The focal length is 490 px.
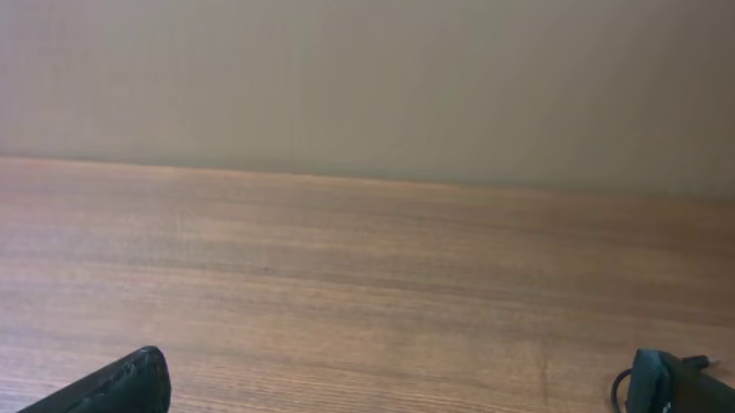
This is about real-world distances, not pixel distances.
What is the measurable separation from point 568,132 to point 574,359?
0.33 m

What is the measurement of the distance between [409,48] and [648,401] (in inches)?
21.17

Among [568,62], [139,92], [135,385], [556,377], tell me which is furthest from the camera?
[139,92]

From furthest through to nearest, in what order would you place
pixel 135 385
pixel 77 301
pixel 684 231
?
pixel 684 231 > pixel 77 301 > pixel 135 385

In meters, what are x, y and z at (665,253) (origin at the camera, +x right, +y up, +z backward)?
(0.303, -0.048, -0.469)

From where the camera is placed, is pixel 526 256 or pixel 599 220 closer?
pixel 526 256

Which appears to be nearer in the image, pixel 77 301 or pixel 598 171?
pixel 77 301

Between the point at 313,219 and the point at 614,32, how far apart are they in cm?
40.2

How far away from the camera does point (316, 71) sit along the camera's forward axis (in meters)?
0.61

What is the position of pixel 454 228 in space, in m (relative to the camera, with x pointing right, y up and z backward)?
(0.095, -0.023, -0.524)

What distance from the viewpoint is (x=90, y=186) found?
2.080 ft

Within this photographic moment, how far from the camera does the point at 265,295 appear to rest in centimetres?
42.6

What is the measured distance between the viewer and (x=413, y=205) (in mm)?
574

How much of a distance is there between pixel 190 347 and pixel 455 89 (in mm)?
408

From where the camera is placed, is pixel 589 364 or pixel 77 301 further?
pixel 77 301

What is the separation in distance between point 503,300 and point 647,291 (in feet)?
0.44

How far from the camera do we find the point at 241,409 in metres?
0.32

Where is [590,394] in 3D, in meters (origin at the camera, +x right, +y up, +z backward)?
(0.151, -0.127, -0.319)

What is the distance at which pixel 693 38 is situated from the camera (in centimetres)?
51.3

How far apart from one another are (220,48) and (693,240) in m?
0.59

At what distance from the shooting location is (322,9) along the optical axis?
573mm

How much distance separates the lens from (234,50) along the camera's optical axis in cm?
61.5

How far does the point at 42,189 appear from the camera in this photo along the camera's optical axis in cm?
63.1
